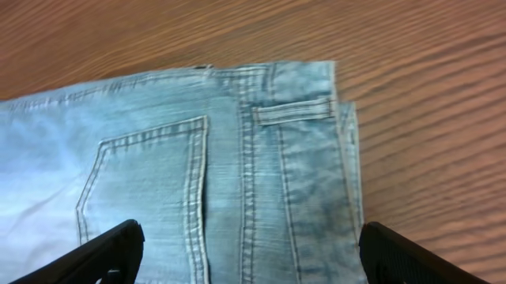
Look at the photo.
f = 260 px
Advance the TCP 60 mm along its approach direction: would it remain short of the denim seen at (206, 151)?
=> yep
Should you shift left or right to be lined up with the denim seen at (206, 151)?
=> left
